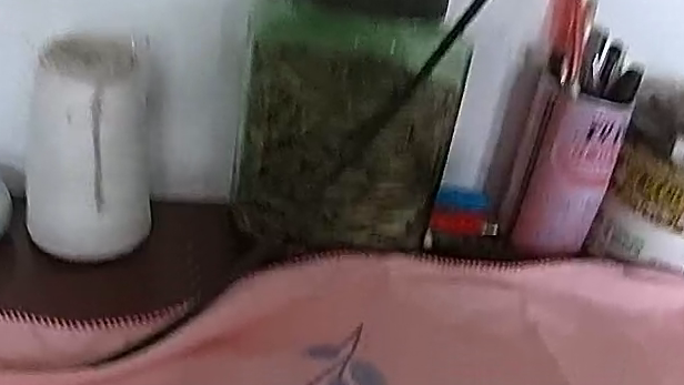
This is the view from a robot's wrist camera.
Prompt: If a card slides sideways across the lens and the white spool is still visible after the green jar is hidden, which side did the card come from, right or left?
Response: right

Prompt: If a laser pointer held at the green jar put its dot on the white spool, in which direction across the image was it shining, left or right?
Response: left

